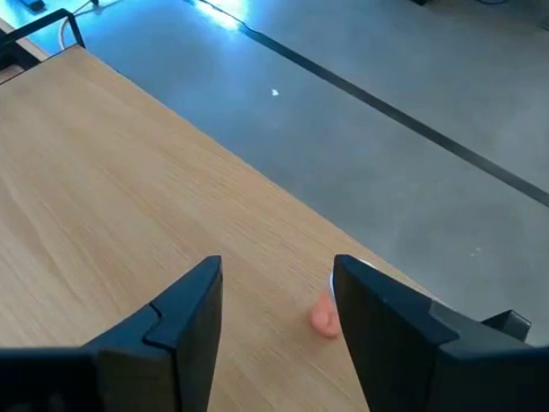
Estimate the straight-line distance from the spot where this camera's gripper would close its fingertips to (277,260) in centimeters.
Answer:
13.8

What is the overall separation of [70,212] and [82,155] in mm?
50

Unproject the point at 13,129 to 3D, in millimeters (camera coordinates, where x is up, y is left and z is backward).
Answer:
(60, 204, -273)

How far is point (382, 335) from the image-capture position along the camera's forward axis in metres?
0.077

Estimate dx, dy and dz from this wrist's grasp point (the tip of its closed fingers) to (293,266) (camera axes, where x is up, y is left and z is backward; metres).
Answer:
(-0.021, -0.009, -0.137)

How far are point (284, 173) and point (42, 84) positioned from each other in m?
1.228

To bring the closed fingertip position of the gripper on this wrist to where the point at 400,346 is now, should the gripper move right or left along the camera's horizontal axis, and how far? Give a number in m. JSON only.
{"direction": "right", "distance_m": 0.021}

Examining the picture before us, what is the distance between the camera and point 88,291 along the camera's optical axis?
0.218 m

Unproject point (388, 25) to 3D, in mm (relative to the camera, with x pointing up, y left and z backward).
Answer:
(1040, -652, -2178)

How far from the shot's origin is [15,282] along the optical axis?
0.701 feet

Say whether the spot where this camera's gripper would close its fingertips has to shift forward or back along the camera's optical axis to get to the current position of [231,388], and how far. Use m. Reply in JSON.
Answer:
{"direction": "forward", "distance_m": 0.093}

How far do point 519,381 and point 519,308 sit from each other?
1552 millimetres

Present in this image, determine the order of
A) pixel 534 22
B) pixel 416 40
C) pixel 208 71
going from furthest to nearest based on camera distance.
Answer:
1. pixel 534 22
2. pixel 416 40
3. pixel 208 71

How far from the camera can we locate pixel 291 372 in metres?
0.212

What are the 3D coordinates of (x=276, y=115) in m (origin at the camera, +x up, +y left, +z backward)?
(0.412, -0.005, -1.685)

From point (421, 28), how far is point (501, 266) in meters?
1.487

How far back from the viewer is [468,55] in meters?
2.116

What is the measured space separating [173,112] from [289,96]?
5.025 ft

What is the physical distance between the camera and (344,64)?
1940 millimetres

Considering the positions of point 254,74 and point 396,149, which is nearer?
point 396,149

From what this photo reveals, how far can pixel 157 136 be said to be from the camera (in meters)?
0.288

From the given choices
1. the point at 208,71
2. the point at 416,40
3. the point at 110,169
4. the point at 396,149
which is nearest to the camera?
the point at 110,169

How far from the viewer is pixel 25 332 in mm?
200

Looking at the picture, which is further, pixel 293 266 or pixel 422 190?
pixel 422 190

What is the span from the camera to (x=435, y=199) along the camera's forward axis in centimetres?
153.8

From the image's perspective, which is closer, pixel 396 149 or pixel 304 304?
pixel 304 304

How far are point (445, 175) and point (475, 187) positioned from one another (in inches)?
5.00
